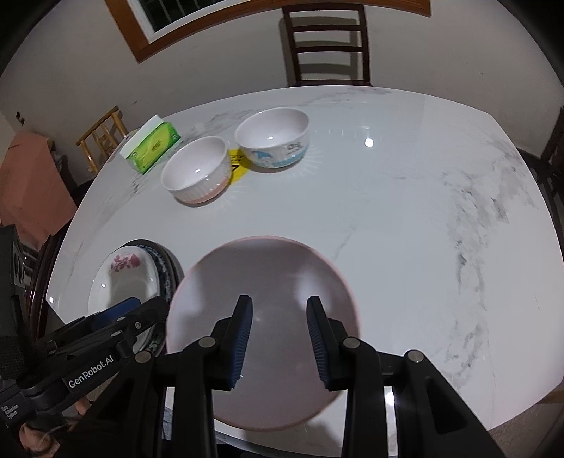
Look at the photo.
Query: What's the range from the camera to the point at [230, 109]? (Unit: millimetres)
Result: about 475 mm
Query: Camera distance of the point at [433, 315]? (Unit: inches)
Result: about 7.2 in
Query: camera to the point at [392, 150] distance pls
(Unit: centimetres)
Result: about 29.7 cm
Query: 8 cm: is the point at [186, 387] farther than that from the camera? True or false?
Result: false
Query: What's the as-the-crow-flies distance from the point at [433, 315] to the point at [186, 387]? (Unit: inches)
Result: about 9.4 in
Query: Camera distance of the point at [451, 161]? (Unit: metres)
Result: about 0.265 m
